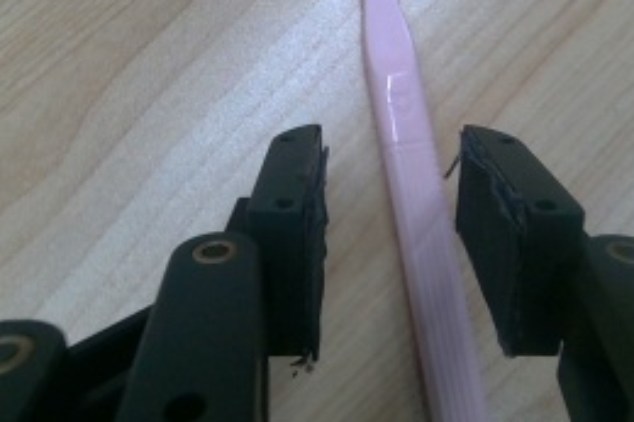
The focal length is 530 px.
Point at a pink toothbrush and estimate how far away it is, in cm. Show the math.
Pixel: (386, 69)
Opposite edges: (388, 183), (441, 174)
Apparent size = √((441 − 388)² + (183 − 174)²) = 54 px
Real size ≈ 1.3 cm
Depth = focal length × real size / apparent size = 530 × 1.3 / 54 = 12.8 cm
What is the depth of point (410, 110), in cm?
13.3
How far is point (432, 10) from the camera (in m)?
0.137
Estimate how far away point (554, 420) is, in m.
0.129
